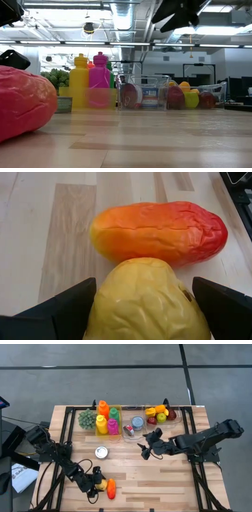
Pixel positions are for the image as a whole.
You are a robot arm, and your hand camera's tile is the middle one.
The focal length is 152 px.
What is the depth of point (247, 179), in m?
0.193
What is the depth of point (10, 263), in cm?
12.2
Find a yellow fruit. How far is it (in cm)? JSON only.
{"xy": [145, 298], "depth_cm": 7.4}
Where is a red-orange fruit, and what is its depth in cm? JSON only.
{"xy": [162, 231], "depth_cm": 10.0}
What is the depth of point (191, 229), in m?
0.103
